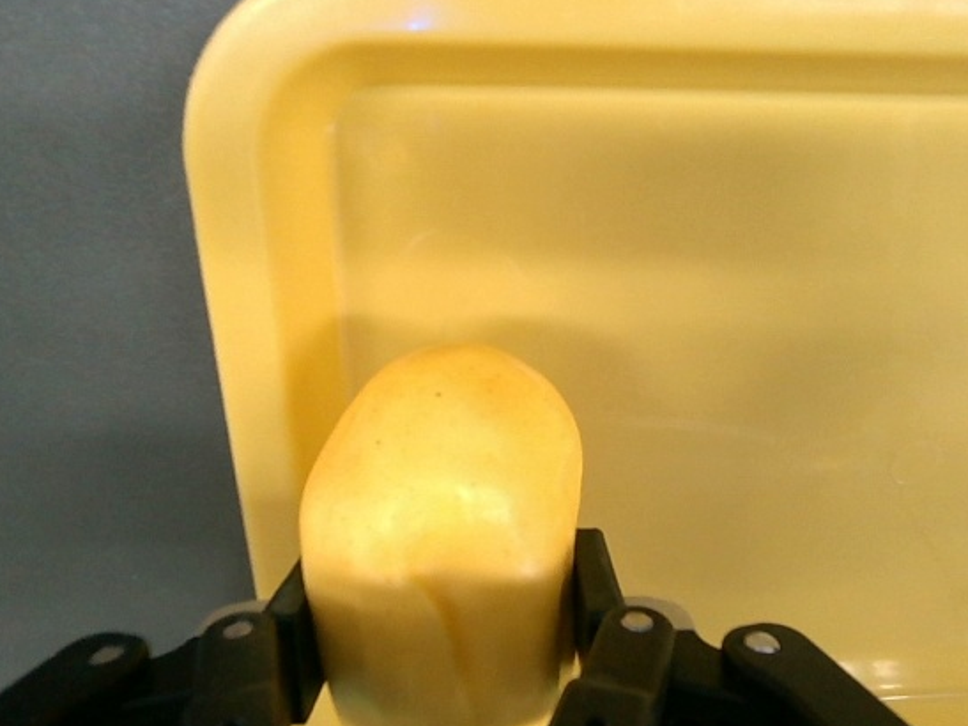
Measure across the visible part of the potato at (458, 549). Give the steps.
Actual size ~ 5.3 cm
Opposite edges: (299, 549), (574, 549)
Apparent size = 574 - 299 = 275 px
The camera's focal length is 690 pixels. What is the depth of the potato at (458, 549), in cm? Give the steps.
Distance from the camera = focal length * actual size / apparent size = 690 * 5.3 / 275 = 13.3 cm
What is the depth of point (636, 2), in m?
0.14
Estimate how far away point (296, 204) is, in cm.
15.0
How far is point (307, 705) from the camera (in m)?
0.13
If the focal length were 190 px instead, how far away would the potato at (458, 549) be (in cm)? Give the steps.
Distance from the camera = focal length * actual size / apparent size = 190 * 5.3 / 275 = 3.7 cm
